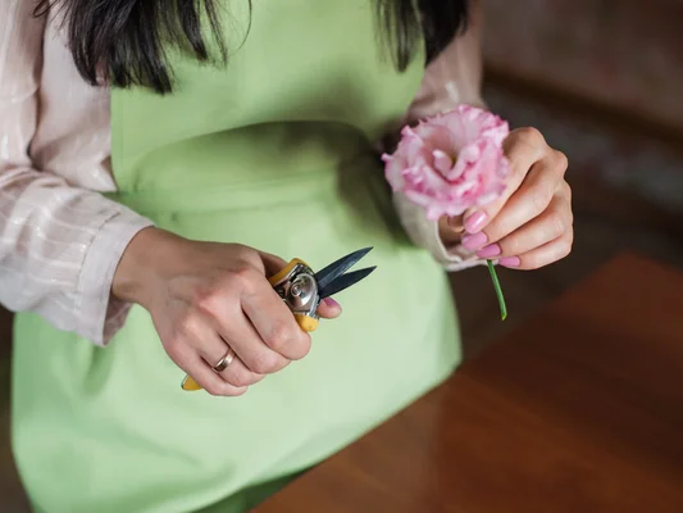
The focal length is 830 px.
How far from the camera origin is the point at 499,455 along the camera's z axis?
68 cm

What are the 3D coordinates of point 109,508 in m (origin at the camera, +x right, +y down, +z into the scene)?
(-0.20, 0.22, 0.72)

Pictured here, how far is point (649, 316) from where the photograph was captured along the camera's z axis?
2.79ft

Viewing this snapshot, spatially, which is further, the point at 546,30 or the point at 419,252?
the point at 546,30

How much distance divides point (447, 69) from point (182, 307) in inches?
17.5

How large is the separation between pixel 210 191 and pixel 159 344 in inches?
5.5

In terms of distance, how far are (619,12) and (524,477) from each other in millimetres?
1441

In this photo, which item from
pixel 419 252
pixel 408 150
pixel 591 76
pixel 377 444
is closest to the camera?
pixel 408 150

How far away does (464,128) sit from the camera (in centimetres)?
55

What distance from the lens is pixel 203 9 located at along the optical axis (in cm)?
64

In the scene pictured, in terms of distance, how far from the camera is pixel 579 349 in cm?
81

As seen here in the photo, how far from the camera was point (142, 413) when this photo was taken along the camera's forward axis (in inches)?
28.2

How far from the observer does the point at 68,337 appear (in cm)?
74

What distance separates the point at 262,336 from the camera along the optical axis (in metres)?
0.54

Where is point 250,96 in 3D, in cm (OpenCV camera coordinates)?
(-7, -13, 68)

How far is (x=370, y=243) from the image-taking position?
803mm

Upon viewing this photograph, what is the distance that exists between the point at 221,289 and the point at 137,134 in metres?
0.20

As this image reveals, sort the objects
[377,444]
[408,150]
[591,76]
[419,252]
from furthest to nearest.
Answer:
[591,76]
[419,252]
[377,444]
[408,150]

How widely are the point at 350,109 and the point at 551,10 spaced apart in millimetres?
1315

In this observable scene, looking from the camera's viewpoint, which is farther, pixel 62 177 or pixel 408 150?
pixel 62 177

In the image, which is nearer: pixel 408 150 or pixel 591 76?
pixel 408 150

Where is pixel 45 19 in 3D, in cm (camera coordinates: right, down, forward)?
(-23, -19, 65)

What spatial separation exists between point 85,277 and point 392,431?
0.28 metres
